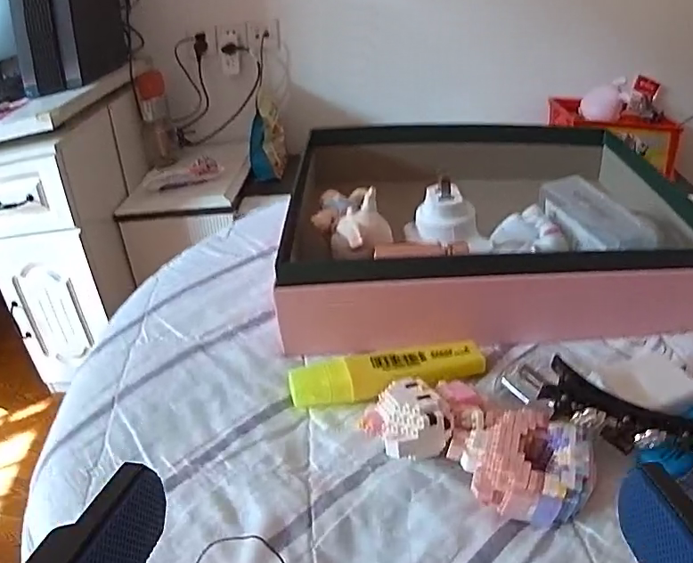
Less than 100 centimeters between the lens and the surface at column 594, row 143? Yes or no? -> yes
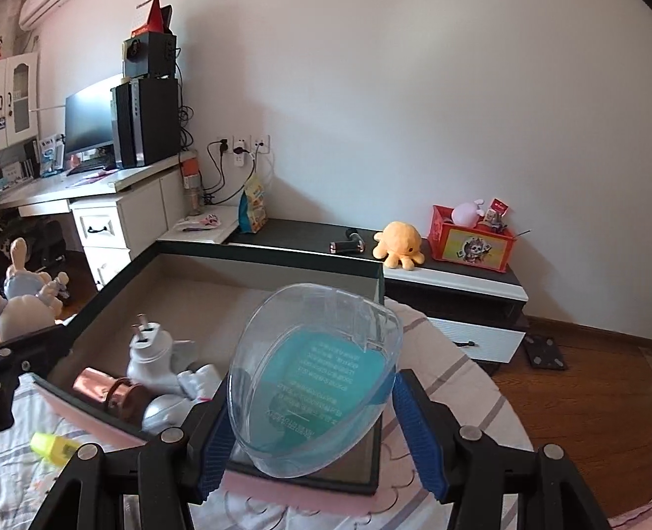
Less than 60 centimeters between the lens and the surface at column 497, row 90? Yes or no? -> no
